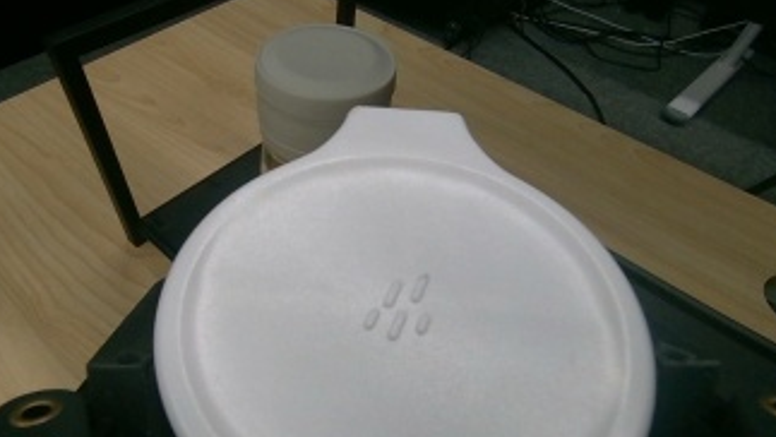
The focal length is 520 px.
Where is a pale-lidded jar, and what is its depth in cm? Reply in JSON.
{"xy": [325, 85], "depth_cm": 19.5}
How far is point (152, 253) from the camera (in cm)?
33.5
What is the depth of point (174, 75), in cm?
45.6
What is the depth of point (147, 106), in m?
0.428
